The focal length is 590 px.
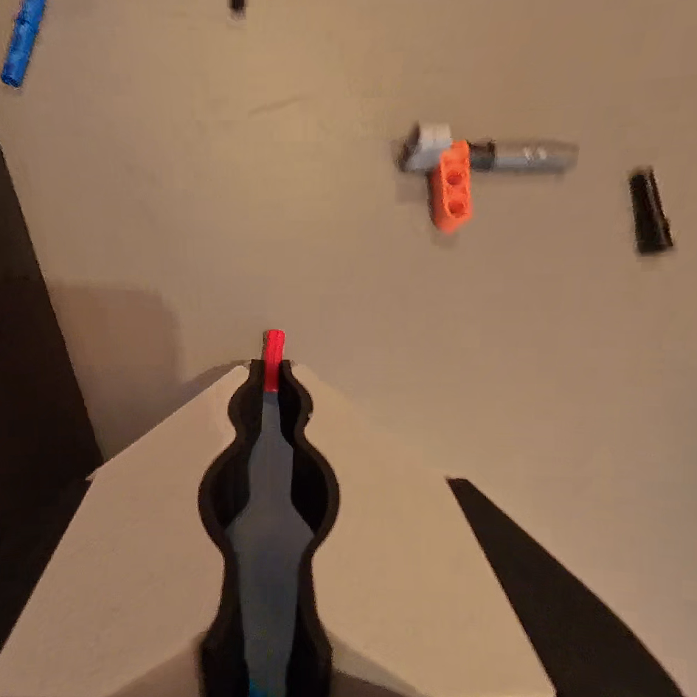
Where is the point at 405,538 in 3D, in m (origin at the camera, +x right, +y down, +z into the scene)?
(0.008, 0.028, 0.083)

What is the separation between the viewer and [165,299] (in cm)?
15.3

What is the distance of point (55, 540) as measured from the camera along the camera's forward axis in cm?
7.5

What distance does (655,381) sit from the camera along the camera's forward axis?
0.18 meters

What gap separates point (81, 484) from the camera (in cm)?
8.6

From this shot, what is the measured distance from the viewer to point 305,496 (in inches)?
4.06

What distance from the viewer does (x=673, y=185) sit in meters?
0.19

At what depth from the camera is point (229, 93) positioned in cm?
16.8

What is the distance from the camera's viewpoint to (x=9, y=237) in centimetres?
13.6

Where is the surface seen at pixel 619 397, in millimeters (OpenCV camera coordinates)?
(73, 16, 175)

